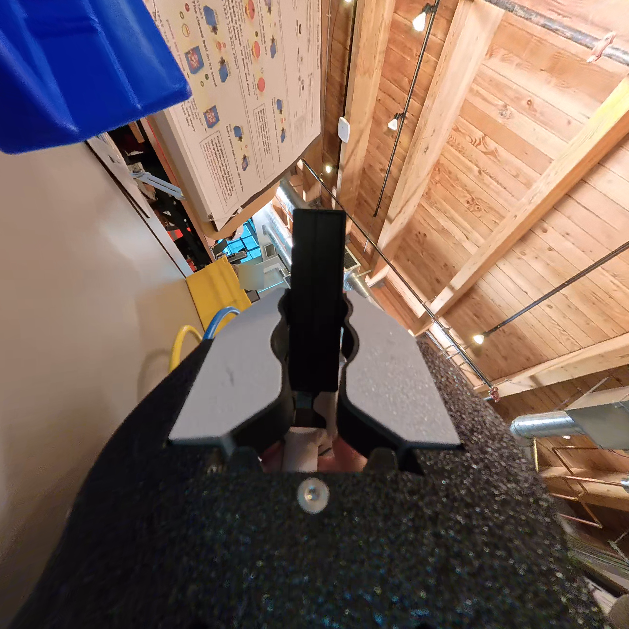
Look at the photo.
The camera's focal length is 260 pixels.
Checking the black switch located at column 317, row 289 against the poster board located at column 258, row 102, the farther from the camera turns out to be the poster board.
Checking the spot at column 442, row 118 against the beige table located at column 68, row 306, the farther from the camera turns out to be the spot at column 442, row 118.
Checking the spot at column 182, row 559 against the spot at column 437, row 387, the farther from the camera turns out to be the spot at column 437, row 387.
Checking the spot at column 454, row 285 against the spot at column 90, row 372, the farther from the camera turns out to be the spot at column 454, row 285.
